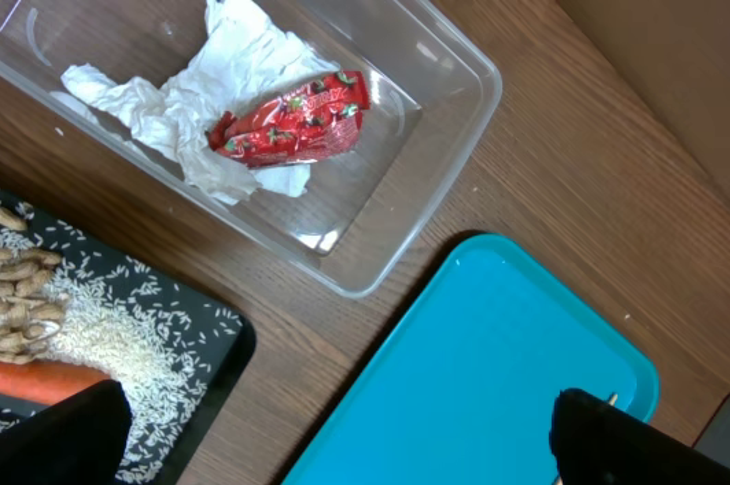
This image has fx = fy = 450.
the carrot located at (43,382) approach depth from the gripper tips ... 0.173 m
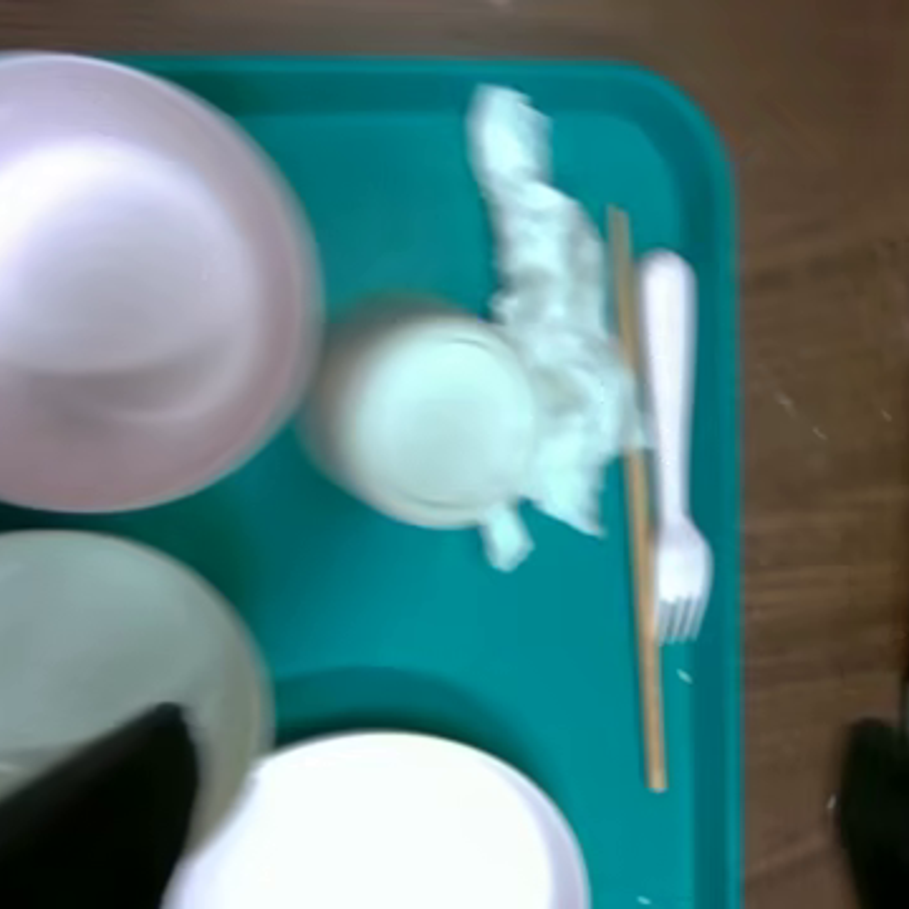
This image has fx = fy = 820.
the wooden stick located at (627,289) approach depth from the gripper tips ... 0.232 m
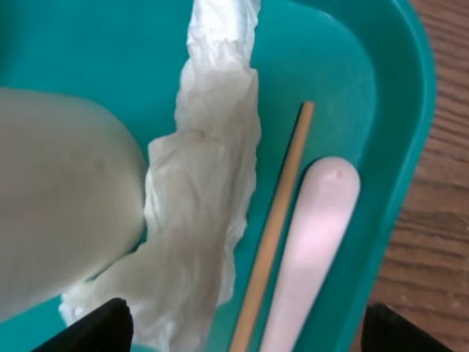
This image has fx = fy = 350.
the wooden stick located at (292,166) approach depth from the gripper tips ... 0.054 m
